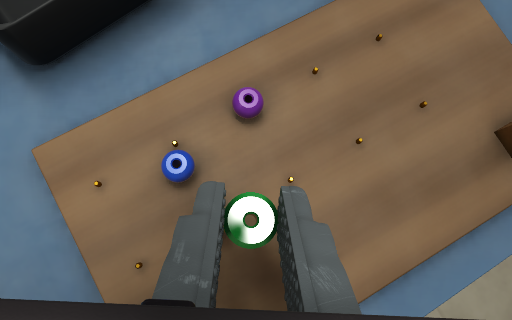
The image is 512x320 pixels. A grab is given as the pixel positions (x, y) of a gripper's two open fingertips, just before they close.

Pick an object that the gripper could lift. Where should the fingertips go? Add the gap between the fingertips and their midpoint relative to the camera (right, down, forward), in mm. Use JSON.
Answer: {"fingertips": [[151, 189], [208, 149]], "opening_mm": 42, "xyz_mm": [-46, 6, 236]}

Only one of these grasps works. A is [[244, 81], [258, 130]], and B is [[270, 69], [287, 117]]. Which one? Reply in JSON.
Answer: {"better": "A", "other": "misses"}

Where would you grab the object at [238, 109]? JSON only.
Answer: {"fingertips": [[215, 102], [279, 111]]}

